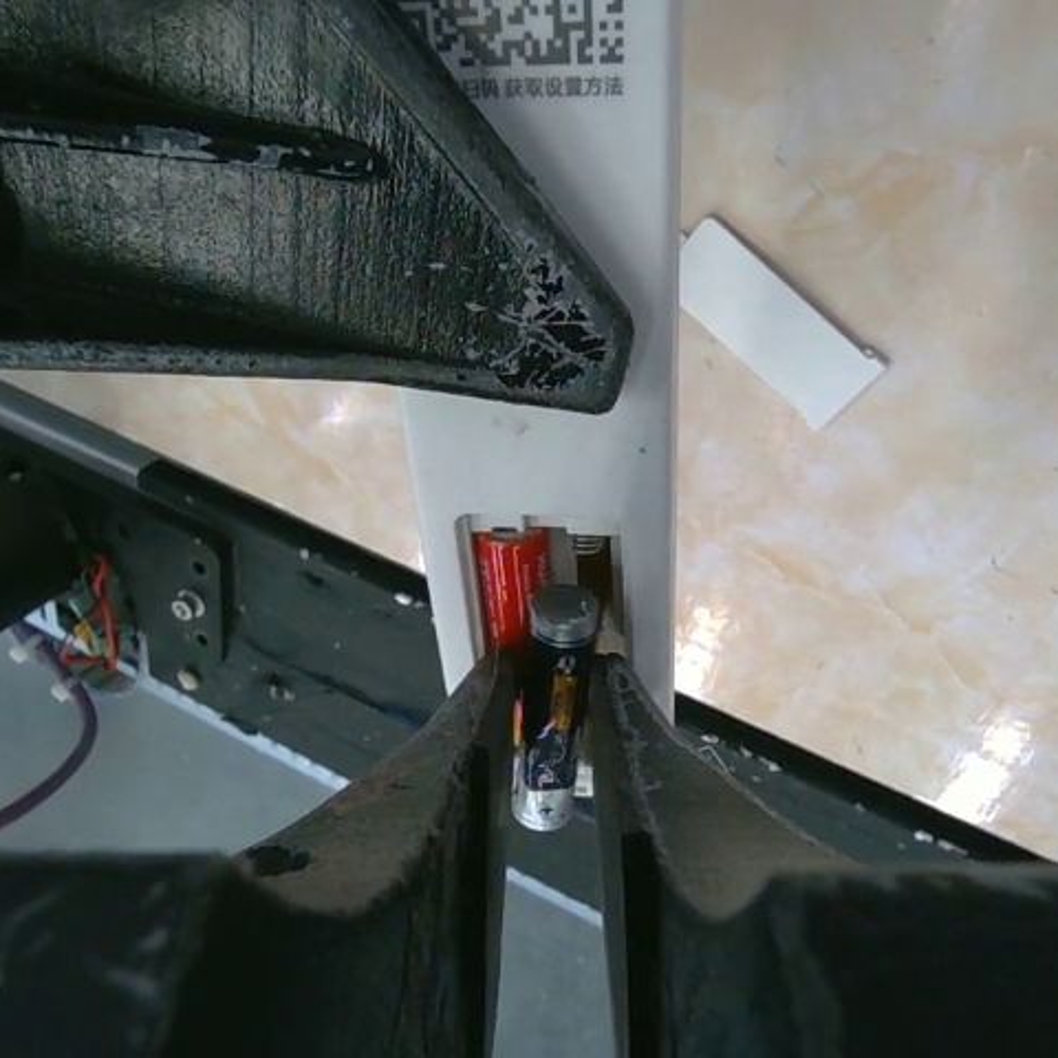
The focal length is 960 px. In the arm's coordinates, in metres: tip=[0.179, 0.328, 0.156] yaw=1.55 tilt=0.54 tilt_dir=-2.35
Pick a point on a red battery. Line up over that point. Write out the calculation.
Red battery: at (508, 591)
Where the gripper would land: (766, 383)
Gap right in the image ≈ -0.003 m
Gap up in the image ≈ 0.017 m, after correcting for the viewing angle (in raw pixels, the point is below the landing spot)
Image right, in the arm's axes = (cos(yaw), sin(yaw)) = (cos(1.55), sin(1.55)) = (0.021, 1.000)
Image up, in the arm's axes = (-sin(yaw), cos(yaw)) = (-1.000, 0.021)
Move = gap right * image right + gap up * image up = -0.003 * (0.021, 1.000) + 0.017 * (-1.000, 0.021) = (-0.017, -0.003) m
Target = tip + move = (0.179, 0.328) + (-0.017, -0.003) = (0.162, 0.325) m
Distance to move = sqrt((-0.017)^2 + (-0.003)^2) = 0.017 m
Lined up before moving (within 0.02 m)? 0.017 < 0.02, so yes
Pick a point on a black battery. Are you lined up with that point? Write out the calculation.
Black battery: at (552, 715)
Where the gripper would land: (766, 383)
Gap right in the image ≈ 0.004 m
Gap up in the image ≈ -0.001 m
Image right, in the arm's axes = (cos(yaw), sin(yaw)) = (cos(1.55), sin(1.55)) = (0.021, 1.000)
Image up, in the arm's axes = (-sin(yaw), cos(yaw)) = (-1.000, 0.021)
Move = gap right * image right + gap up * image up = 0.004 * (0.021, 1.000) + (-0.001) * (-1.000, 0.021) = (0.001, 0.004) m
Target = tip + move = (0.179, 0.328) + (0.001, 0.004) = (0.180, 0.332) m
Distance to move = sqrt(0.001^2 + 0.004^2) = 0.004 m
Lined up (within 0.02 m)? 0.004 < 0.02, so yes
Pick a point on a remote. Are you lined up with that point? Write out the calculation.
Remote: at (646, 331)
Where the gripper would land: (766, 383)
Gap right in the image ≈ 0.016 m, after correcting for the viewing angle (in raw pixels, the point is left of the landing spot)
Gap up in the image ≈ 0.057 m
Image right, in the arm's axes = (cos(yaw), sin(yaw)) = (cos(1.55), sin(1.55)) = (0.021, 1.000)
Image up, in the arm's axes = (-sin(yaw), cos(yaw)) = (-1.000, 0.021)
Move = gap right * image right + gap up * image up = 0.016 * (0.021, 1.000) + 0.057 * (-1.000, 0.021) = (-0.057, 0.017) m
Target = tip + move = (0.179, 0.328) + (-0.057, 0.017) = (0.122, 0.345) m
Distance to move = sqrt((-0.057)^2 + 0.017^2) = 0.059 m
Lined up (within 0.02 m)? 0.059 >= 0.02, so no
